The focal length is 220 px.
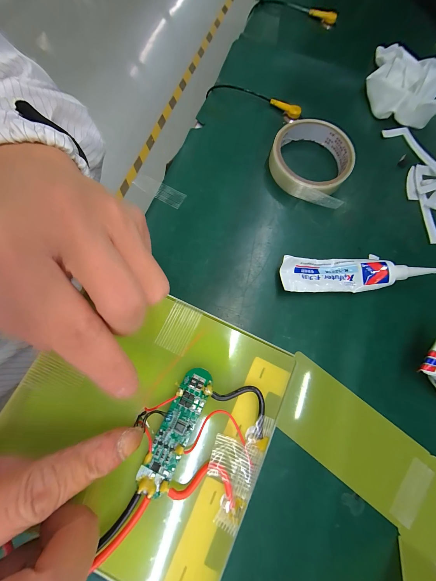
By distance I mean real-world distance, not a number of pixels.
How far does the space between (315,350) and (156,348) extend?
152 millimetres

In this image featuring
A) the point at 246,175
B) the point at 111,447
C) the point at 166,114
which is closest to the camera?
the point at 111,447

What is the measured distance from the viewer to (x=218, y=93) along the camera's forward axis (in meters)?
0.290

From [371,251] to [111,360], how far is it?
26.7 centimetres

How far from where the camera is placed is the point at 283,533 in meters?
0.177

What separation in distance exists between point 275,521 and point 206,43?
2.000 m

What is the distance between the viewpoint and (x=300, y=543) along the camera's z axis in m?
0.175

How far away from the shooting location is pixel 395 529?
0.181 meters

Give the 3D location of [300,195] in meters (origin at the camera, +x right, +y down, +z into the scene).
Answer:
(0.093, -0.107, 0.251)

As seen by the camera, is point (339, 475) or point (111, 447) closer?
point (111, 447)

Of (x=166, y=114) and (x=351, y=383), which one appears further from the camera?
(x=166, y=114)

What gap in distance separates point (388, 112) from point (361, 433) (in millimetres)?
370

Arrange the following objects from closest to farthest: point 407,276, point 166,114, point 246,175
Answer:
point 407,276, point 246,175, point 166,114

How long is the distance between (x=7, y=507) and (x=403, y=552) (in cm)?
27.3

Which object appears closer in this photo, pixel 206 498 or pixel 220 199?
pixel 206 498

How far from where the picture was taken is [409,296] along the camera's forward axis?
0.760ft

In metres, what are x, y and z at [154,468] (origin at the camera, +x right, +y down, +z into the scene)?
(-0.034, 0.096, 0.120)

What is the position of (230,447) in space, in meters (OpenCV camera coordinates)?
(0.007, 0.088, 0.125)

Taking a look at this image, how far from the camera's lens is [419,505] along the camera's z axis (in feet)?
0.610

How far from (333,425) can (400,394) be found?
7.2 centimetres

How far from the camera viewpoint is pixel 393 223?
0.252 metres

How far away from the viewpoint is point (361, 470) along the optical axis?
190 millimetres

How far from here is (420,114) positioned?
10.61 inches
